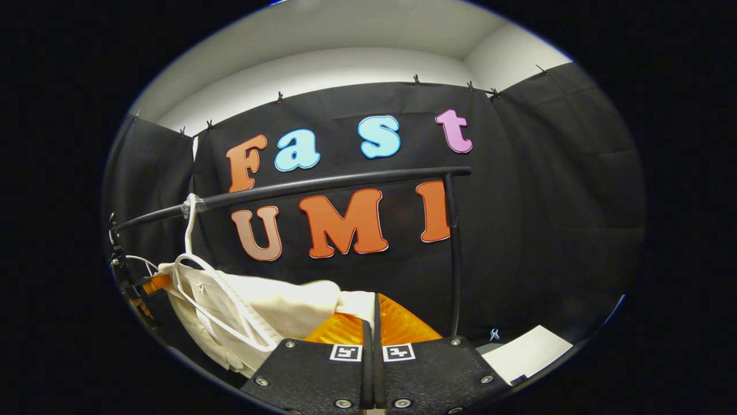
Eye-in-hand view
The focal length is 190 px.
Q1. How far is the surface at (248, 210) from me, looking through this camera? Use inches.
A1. 31.7 in

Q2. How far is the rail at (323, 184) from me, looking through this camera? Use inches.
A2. 9.4 in

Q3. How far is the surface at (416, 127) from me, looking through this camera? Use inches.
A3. 33.1 in

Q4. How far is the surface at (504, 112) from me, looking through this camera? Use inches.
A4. 30.6 in

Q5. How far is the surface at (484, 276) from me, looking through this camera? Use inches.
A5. 32.7 in

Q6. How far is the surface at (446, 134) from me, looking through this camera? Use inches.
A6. 32.9 in

